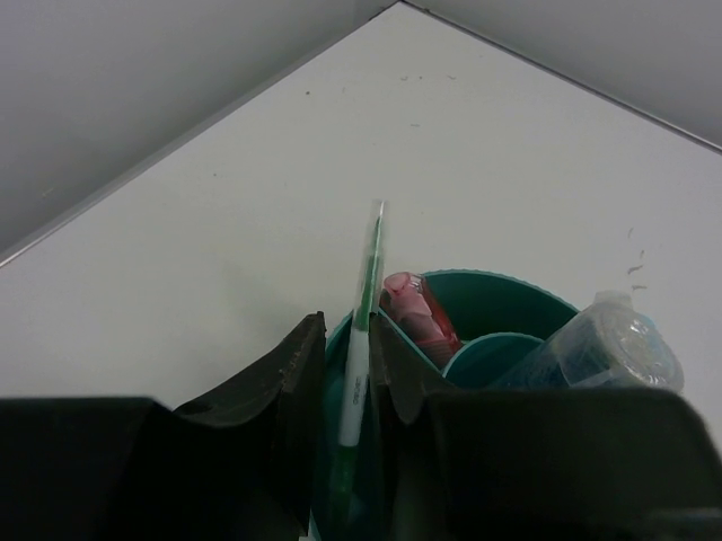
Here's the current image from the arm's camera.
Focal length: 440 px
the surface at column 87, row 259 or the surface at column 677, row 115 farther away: the surface at column 677, row 115
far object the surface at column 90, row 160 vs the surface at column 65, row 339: the surface at column 90, row 160
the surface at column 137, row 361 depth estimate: 25.0 cm
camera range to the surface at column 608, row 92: 51.7 cm
